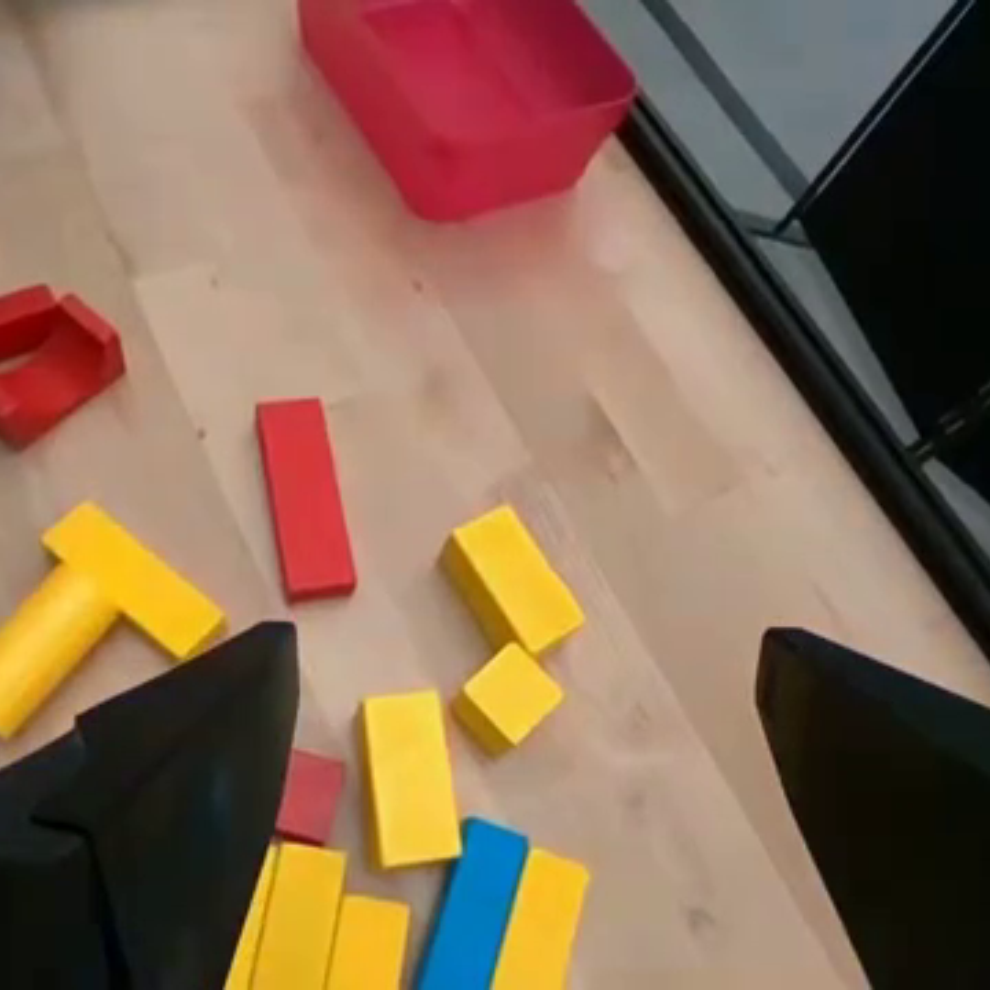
Is the yellow block at (411, 793) too wide to fit between gripper fingers opened all the way to 0.01 meters? yes
In the wrist camera's frame, what's the left/right, up/down and forward/back translation from the blue block at (479, 895) to the yellow block at (411, 793)? I need it in m. Positive means right and up and forward. -0.025, 0.038, -0.002
